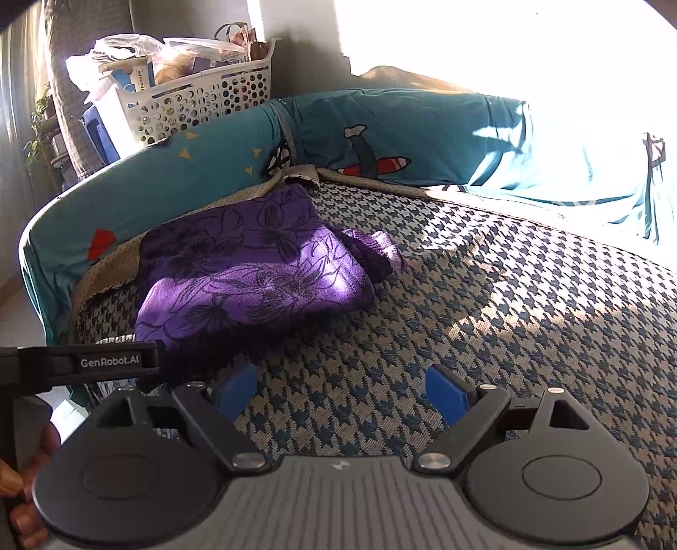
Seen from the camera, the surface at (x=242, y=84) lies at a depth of 56.2 cm.
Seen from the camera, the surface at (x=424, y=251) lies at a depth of 36.6 cm.
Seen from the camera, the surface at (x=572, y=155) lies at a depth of 34.8 cm.
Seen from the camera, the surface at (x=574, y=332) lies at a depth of 25.3 cm.
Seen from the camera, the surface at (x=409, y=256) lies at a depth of 36.6 cm.
